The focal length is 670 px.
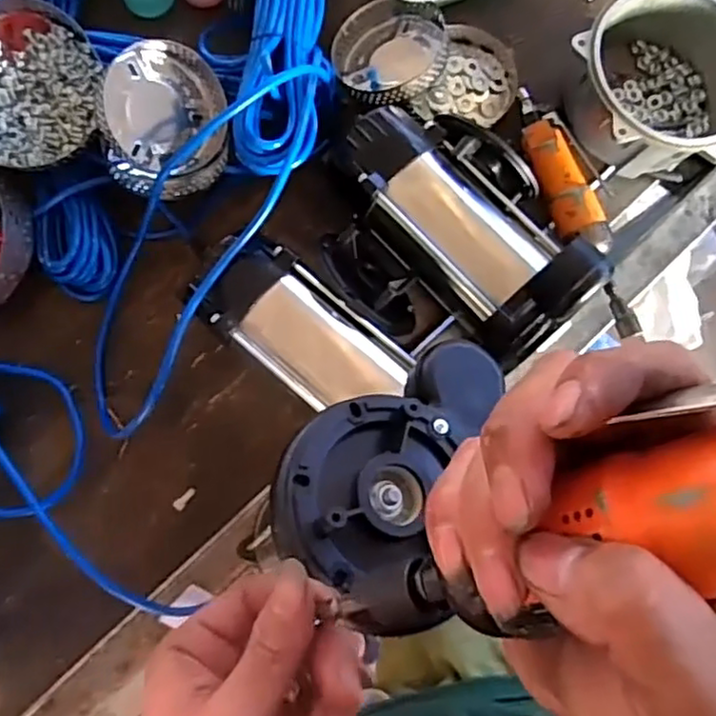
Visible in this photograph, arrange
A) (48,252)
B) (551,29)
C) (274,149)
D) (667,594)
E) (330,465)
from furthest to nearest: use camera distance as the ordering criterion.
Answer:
(551,29) > (48,252) > (274,149) > (330,465) > (667,594)

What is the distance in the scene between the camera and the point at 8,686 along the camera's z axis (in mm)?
578

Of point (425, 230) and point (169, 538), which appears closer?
point (425, 230)

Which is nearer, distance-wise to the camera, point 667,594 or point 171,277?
point 667,594

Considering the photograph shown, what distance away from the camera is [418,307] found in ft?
1.984

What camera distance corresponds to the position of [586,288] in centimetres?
43.8

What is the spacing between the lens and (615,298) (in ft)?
1.927

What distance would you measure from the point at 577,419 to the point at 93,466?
0.529 m

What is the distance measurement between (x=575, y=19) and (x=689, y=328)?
2.866ft

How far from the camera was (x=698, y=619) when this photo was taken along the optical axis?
152 mm

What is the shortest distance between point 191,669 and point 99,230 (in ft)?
1.352

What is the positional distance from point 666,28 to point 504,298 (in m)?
0.327

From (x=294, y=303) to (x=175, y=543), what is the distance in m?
0.238

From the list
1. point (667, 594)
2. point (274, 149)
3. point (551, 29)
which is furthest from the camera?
point (551, 29)

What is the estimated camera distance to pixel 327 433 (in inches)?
13.98

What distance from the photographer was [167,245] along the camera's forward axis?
0.608 meters

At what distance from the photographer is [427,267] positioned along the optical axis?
1.816 feet

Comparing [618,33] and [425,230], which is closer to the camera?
[425,230]

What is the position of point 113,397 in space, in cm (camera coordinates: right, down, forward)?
(-22.0, 3.3, 59.8)

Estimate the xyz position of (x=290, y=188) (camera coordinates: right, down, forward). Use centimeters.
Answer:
(-6.2, -15.9, 60.1)

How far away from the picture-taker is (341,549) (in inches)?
13.06

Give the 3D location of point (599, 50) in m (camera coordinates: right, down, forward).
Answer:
(0.199, -0.254, 0.532)

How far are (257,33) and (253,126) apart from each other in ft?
0.321
